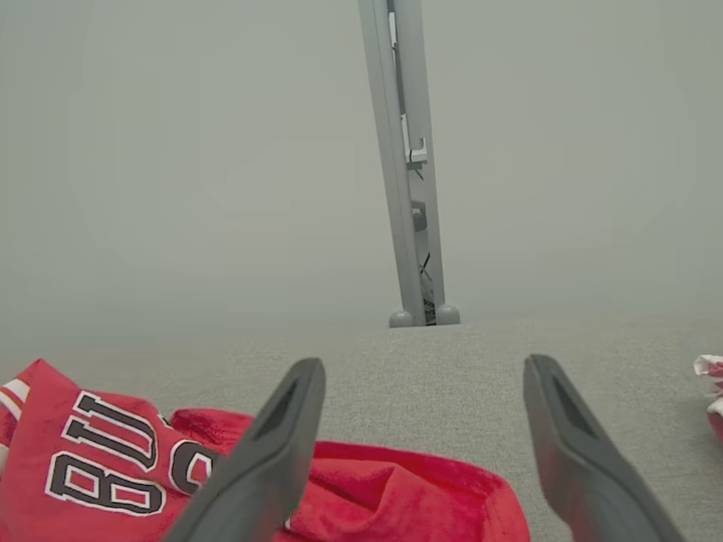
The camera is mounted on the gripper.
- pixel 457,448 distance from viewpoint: 31.4 cm.
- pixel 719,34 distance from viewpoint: 60.4 cm.
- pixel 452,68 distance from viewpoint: 67.5 cm.
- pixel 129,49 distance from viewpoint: 72.0 cm.
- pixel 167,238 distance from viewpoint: 81.6 cm.
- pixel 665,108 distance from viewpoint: 64.5 cm.
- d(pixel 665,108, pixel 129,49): 71.5 cm.
